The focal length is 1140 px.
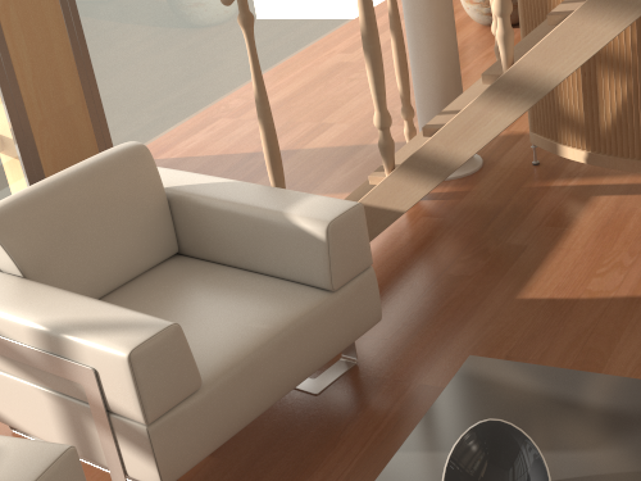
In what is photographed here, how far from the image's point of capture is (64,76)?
5.21 metres

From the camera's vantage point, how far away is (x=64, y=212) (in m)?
3.23

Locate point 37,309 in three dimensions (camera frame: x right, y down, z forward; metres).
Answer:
(-0.70, 0.17, 2.90)

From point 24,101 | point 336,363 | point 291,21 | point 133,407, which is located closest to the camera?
point 133,407

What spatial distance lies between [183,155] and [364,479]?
111 inches

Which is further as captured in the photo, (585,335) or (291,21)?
(291,21)

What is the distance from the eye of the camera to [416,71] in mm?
4609

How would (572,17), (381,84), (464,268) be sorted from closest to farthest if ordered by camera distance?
(572,17) → (381,84) → (464,268)

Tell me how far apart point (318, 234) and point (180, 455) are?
28.0 inches

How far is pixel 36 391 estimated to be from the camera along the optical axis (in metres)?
2.98

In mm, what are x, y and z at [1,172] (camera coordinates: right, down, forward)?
(-1349, -289, 4948)

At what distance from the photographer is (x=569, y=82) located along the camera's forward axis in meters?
4.31

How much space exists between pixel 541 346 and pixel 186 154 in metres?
2.57

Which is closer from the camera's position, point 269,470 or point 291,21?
point 269,470

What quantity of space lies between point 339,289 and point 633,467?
42.3 inches

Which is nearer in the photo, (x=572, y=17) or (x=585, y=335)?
(x=572, y=17)

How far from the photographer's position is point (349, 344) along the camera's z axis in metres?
3.25

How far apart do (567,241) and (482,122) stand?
1014mm

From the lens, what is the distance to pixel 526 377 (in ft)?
9.01

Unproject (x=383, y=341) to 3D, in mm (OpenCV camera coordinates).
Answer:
(203, 322, 3609)

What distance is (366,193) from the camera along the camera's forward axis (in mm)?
3860

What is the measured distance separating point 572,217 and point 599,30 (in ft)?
4.64

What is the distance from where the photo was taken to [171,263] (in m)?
3.46
